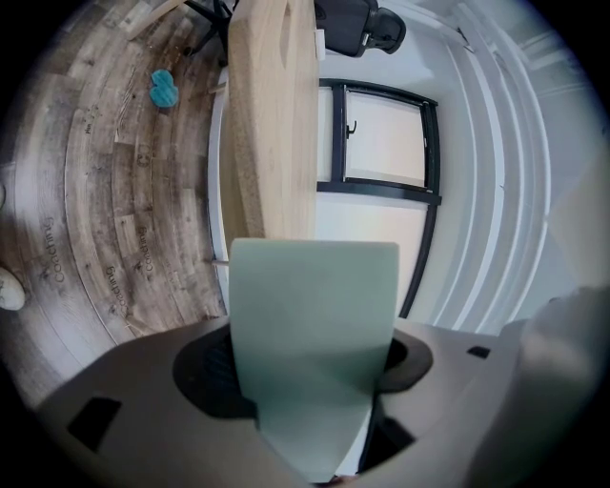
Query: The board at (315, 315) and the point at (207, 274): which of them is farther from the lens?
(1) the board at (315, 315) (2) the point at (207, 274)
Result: (2) the point at (207, 274)
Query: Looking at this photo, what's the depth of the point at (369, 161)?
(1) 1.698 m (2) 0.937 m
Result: (2) 0.937 m
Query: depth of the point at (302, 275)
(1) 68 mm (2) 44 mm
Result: (1) 68 mm
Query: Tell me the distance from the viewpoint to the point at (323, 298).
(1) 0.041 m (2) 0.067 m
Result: (2) 0.067 m
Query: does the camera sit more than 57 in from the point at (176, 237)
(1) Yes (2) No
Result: (2) No
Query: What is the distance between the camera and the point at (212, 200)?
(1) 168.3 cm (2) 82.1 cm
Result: (2) 82.1 cm
